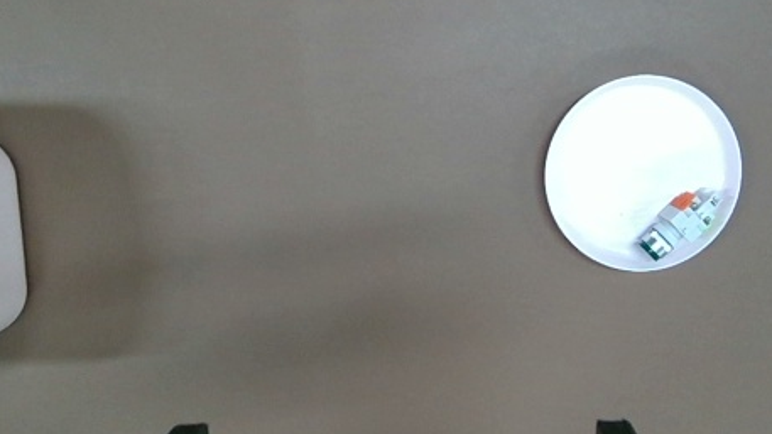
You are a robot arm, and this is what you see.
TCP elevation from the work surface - 47.0 cm
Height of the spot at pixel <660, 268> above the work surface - 1.9 cm
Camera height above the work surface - 62.4 cm
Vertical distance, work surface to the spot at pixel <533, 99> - 0.0 cm
